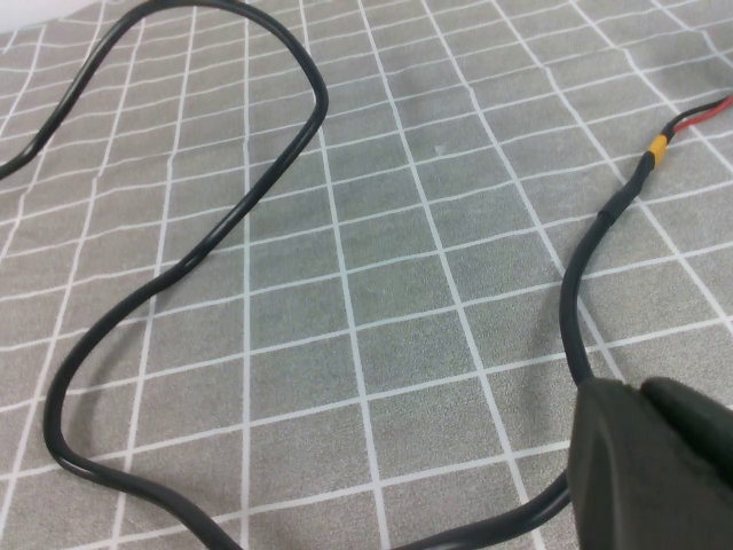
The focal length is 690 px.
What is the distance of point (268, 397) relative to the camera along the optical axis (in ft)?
0.940

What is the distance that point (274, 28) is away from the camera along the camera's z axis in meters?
0.502

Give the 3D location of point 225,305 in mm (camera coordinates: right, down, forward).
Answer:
(-68, 11, 331)

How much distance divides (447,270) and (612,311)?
0.239ft

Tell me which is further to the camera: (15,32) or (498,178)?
(15,32)

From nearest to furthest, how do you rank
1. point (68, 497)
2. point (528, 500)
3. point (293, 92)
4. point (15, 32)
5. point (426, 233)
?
point (528, 500) → point (68, 497) → point (426, 233) → point (293, 92) → point (15, 32)

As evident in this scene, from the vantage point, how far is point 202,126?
1.488 ft

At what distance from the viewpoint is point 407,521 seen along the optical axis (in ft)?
0.775

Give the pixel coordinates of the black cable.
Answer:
(170, 279)

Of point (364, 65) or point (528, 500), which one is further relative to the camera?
point (364, 65)

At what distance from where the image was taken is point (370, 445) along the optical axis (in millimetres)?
260

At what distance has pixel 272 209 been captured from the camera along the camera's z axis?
37.4cm

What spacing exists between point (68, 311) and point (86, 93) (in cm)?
23.6

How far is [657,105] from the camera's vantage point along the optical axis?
0.364 metres

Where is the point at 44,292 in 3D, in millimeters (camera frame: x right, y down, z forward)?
(-170, 6, 367)

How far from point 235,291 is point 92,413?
8.3 cm

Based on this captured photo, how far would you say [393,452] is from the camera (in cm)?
25.6

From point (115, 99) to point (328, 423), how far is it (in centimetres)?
34.6
